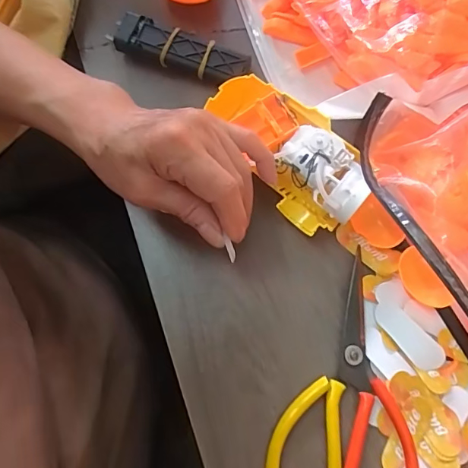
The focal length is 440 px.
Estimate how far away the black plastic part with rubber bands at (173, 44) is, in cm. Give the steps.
Opposite edges: (116, 26), (248, 74)
Physical size ≈ 11.7 cm
Apparent size = √((248 − 116)² + (74 − 26)²) = 140 px
Depth = focal length × physical size / apparent size = 440 × 11.7 / 140 = 36.8 cm
